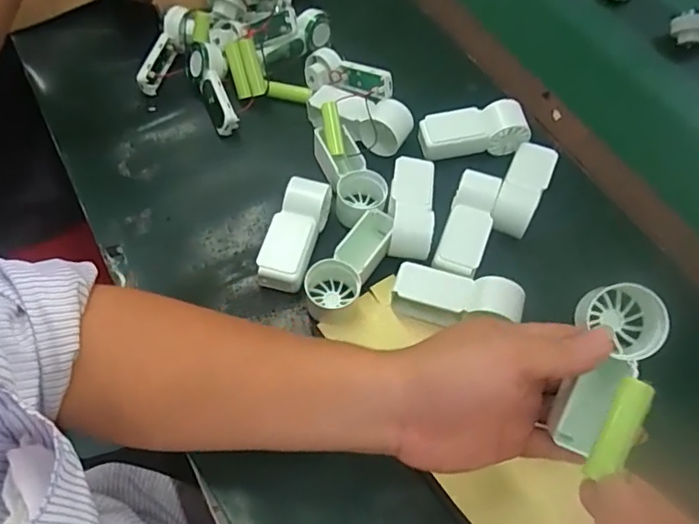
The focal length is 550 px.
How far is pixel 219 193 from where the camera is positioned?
46.1 centimetres

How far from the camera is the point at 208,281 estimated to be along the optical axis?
1.389 ft

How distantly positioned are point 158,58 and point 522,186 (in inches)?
13.80

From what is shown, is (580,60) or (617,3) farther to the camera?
(617,3)

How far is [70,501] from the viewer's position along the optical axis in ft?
0.820

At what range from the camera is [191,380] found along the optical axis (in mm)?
294

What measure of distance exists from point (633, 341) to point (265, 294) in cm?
25.0

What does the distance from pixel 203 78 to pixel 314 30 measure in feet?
0.394

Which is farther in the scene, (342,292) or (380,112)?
(380,112)

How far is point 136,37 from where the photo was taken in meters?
0.550

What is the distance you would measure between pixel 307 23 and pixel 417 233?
0.252 m

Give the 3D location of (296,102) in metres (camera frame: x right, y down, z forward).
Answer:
(-0.049, -0.149, 0.511)

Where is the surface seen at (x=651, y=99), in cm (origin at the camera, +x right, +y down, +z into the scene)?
(30.8, -16.6, 55.7)

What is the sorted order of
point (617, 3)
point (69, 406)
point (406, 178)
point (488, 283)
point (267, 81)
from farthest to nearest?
1. point (617, 3)
2. point (267, 81)
3. point (406, 178)
4. point (488, 283)
5. point (69, 406)

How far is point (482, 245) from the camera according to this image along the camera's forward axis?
0.416 m

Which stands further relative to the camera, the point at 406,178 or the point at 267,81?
the point at 267,81

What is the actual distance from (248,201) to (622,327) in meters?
0.297

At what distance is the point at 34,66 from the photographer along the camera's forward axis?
54.0cm

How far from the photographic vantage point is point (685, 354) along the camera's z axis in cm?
47.3

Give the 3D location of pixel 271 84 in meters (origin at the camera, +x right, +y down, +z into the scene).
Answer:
(-0.072, -0.165, 0.506)

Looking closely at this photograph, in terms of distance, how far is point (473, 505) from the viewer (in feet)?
1.130

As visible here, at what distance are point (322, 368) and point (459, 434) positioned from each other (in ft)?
0.251

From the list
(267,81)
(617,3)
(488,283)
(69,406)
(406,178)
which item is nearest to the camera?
(69,406)
